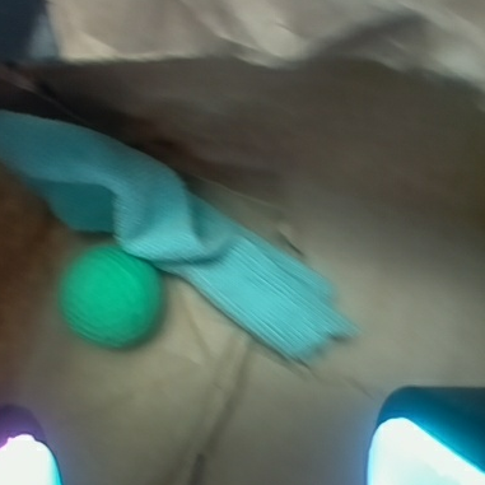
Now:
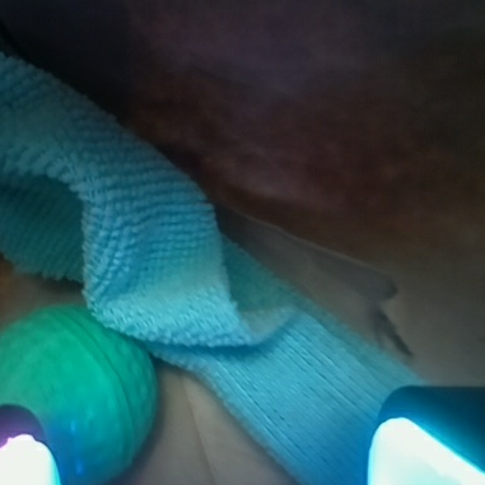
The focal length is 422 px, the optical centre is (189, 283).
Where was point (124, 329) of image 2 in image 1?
[140, 254]
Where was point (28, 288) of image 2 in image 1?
[74, 237]
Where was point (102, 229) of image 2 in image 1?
[123, 205]
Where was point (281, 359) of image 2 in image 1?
[228, 262]
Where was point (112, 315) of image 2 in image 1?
[133, 247]
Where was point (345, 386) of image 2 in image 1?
[263, 273]
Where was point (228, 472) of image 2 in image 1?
[206, 329]
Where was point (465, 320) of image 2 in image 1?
[337, 229]
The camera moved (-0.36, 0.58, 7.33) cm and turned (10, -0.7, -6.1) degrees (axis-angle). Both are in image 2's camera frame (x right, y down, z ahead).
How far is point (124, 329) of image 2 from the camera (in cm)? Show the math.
Same point in image 1: (140, 254)
Lens distortion: small
Corrected for the turn = (140, 254) rotated by (-10, 0.7, 6.1) degrees = (145, 323)
Shift in x = 145 - 124 = 21 px
Pixels from centre = 145 - 189 = -44 px
Depth = (focal length · move right - pixels from centre · move ahead) / shift = (422 · (-0.36) - (-44) · 7.33) / 21 = (-151.92 - (-322.52)) / 21 = 170.6 / 21 = 8.1 cm
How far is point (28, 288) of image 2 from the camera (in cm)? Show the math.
Same point in image 1: (74, 237)
Lens distortion: small
Corrected for the turn = (74, 237) rotated by (-10, 0.7, 6.1) degrees = (82, 299)
Shift in x = 82 - 28 = 54 px
Pixels from centre = 82 - 189 = -107 px
Depth = (focal length · move right - pixels from centre · move ahead) / shift = (422 · (-0.36) - (-107) · 7.33) / 54 = (-151.92 - (-784.31)) / 54 = 632.39 / 54 = 11.7 cm
